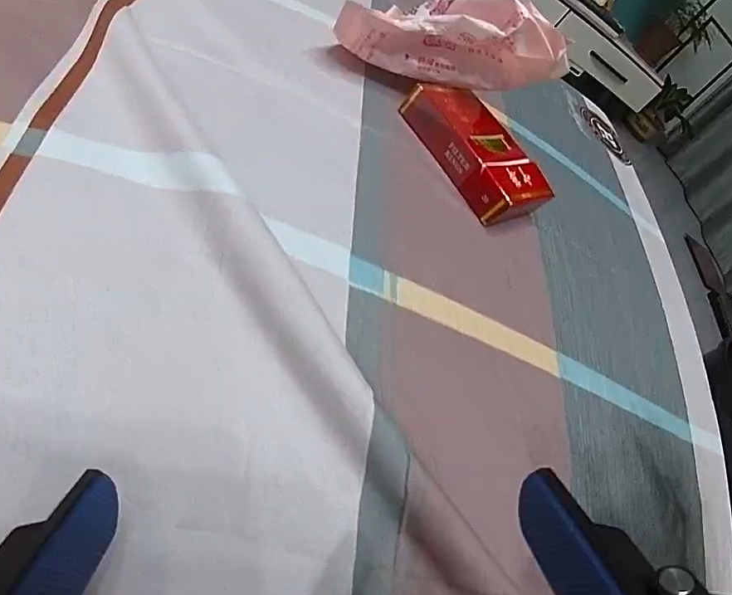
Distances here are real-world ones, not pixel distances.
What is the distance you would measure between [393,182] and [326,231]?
0.06 m

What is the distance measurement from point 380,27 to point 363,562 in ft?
0.88

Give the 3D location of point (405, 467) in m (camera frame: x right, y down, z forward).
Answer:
(0.014, 0.058, 0.167)

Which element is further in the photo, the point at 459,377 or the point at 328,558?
the point at 459,377

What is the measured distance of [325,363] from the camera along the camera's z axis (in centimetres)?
17.1

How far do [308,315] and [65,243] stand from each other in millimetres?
89

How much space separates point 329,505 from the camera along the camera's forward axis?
153mm

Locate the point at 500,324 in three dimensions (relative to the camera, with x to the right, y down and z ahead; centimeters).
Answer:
(6.5, 1.3, 24.1)

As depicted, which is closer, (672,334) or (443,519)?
(443,519)

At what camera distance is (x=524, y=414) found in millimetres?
220

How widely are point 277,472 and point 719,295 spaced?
2170mm

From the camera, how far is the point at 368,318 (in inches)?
7.91

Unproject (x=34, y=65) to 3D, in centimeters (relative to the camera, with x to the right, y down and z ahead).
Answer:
(-14.7, -11.1, 17.9)

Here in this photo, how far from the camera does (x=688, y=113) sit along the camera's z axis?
222.5cm

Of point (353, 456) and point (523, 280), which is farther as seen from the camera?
point (523, 280)

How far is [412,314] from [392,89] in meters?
0.17

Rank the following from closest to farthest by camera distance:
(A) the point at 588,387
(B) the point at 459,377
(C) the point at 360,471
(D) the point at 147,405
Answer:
(D) the point at 147,405, (C) the point at 360,471, (B) the point at 459,377, (A) the point at 588,387

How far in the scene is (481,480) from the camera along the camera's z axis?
0.19 metres

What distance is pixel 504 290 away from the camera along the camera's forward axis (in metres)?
0.26

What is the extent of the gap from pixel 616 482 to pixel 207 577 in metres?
0.21

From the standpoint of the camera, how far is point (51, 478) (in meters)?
0.12

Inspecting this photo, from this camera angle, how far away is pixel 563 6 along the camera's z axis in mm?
1624

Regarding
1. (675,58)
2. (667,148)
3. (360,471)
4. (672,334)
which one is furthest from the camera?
(667,148)
